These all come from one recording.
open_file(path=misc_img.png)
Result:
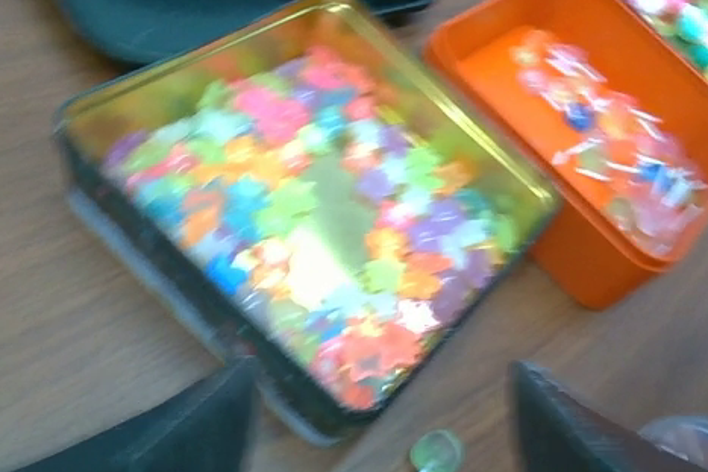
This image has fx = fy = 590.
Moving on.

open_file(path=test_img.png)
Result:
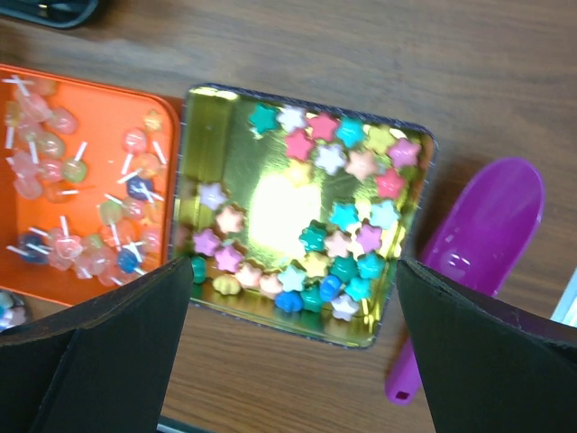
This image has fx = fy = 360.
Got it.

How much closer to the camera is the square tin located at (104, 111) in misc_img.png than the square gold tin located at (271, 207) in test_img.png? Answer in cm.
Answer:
5.7 cm
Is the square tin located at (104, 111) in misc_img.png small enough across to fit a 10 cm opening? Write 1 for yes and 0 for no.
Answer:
0
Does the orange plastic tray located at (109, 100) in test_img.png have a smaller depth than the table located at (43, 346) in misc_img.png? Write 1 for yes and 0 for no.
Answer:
0
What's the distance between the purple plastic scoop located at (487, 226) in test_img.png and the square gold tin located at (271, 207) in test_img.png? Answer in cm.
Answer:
about 16.6 cm
